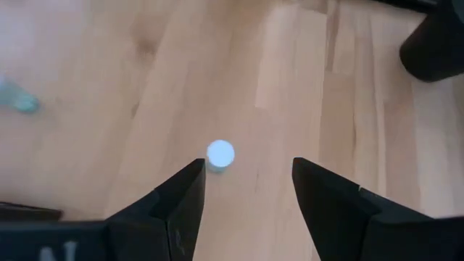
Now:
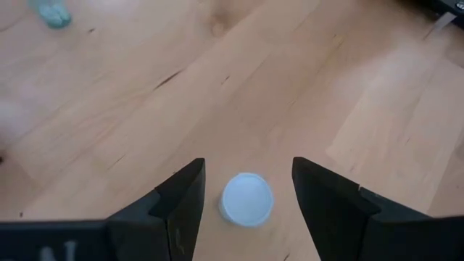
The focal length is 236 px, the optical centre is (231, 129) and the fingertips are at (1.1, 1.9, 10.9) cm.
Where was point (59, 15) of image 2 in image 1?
[30, 102]
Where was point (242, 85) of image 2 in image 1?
[186, 88]
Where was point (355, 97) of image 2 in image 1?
[259, 59]
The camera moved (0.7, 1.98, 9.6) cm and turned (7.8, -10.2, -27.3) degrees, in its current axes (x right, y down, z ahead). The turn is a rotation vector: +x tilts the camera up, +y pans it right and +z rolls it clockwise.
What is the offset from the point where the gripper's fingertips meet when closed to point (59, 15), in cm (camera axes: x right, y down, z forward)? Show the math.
In image 1: (30, 102)
Lens distortion: small
Corrected for the turn = (30, 102) rotated by (-7.8, 10.2, 27.3) degrees = (118, 66)
Parallax in x = 118 - 59 = 59 px
Pixels from centre = 118 - 231 = -113 px
Depth = (focal length · move right - pixels from centre · move ahead) / parallax = (236 · 0.7 - (-113) · 9.6) / 59 = (165.2 - (-1084.8)) / 59 = 1250 / 59 = 21.2 cm
Right of the camera ≈ -15.6 cm
Down from the camera ≈ -10.4 cm
From the fingertips = (right, down, depth) - fingertips = (-15.6, -10.4, 21.2) - (1.1, 1.9, 10.9) = (-16.7, -12.3, 10.3) cm
Would the fingertips close on that exact spot? no
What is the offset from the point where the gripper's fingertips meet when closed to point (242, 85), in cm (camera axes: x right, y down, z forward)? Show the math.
In image 1: (186, 88)
Lens distortion: small
Corrected for the turn = (186, 88) rotated by (-7.8, 10.2, 27.3) degrees = (243, 114)
Parallax in y = 114 - 85 = 29 px
Pixels from centre = 114 - 129 = -15 px
Depth = (focal length · move down - pixels from centre · move ahead) / parallax = (236 · 1.98 - (-15) · 9.6) / 29 = (467.28 - (-144)) / 29 = 611.28 / 29 = 21.1 cm
Right of the camera = (x - centre x) · depth / focal length = (242 - 231) · 21.1 / 236 = 1.0 cm
Down from the camera = (y - centre y) · depth / focal length = (85 - 129) · 21.1 / 236 = -3.9 cm
From the fingertips = (right, down, depth) - fingertips = (1.0, -3.9, 21.1) - (1.1, 1.9, 10.9) = (-0.1, -5.8, 10.2) cm
Would the fingertips close on that exact spot? no
